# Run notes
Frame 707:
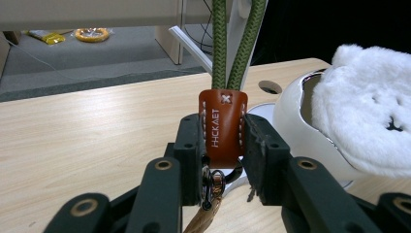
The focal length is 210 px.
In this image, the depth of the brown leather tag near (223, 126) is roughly 10 centimetres.
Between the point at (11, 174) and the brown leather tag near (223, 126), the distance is 25 centimetres.
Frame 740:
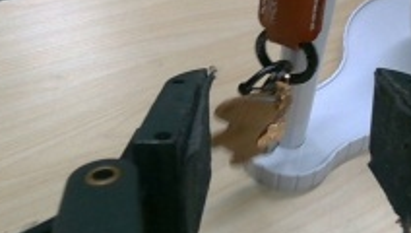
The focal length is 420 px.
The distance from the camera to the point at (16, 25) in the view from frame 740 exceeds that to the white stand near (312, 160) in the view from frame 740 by 10 centimetres.
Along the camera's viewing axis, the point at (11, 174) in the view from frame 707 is 22 centimetres out.
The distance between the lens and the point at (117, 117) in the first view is 31 centimetres.
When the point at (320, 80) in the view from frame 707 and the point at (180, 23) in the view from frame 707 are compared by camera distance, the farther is the point at (180, 23) in the view from frame 707.
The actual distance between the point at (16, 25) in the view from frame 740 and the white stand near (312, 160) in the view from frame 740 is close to 24 centimetres.
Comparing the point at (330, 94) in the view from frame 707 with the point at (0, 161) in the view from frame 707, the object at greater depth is the point at (0, 161) in the view from frame 707.
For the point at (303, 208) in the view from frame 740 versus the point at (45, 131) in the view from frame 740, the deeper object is the point at (45, 131) in the view from frame 740.
